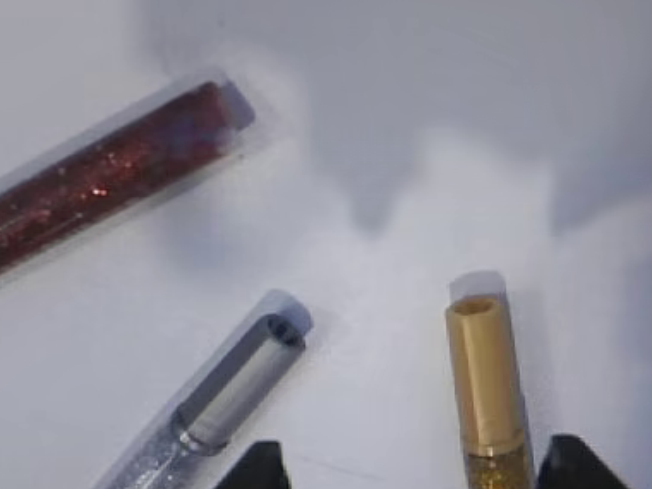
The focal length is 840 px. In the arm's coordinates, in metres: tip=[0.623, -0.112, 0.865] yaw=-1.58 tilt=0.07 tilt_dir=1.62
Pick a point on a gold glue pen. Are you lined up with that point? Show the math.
Gold glue pen: at (484, 361)
Where the gripper would land: (425, 276)
Gap right in the image ≈ 0.013 m
Gap up in the image ≈ -0.013 m
Image right, in the arm's axes = (cos(yaw), sin(yaw)) = (cos(-1.58), sin(-1.58)) = (-0.009, -1.000)
Image up, in the arm's axes = (-sin(yaw), cos(yaw)) = (1.000, -0.009)
Move = gap right × image right + gap up × image up = 0.013 × (-0.009, -1.000) + (-0.013) × (1.000, -0.009) = (-0.013, -0.013) m
New position = tip + move = (0.623, -0.112) + (-0.013, -0.013) = (0.610, -0.125) m
Distance to move = √((-0.013)² + (-0.013)²) = 0.018 m
Lined up (within 0.02 m)? 0.018 < 0.02, so yes
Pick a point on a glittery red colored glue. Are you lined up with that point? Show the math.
Glittery red colored glue: at (179, 138)
Where the gripper would land: (425, 276)
Gap right in the image ≈ -0.047 m
Gap up in the image ≈ 0.032 m
Image right, in the arm's axes = (cos(yaw), sin(yaw)) = (cos(-1.58), sin(-1.58)) = (-0.009, -1.000)
Image up, in the arm's axes = (-sin(yaw), cos(yaw)) = (1.000, -0.009)
Move = gap right × image right + gap up × image up = -0.047 × (-0.009, -1.000) + 0.032 × (1.000, -0.009) = (0.032, 0.047) m
New position = tip + move = (0.623, -0.112) + (0.032, 0.047) = (0.655, -0.065) m
Distance to move = √(0.032² + 0.047²) = 0.057 m
Lined up (within 0.02 m)? 0.057 ≥ 0.02, so no
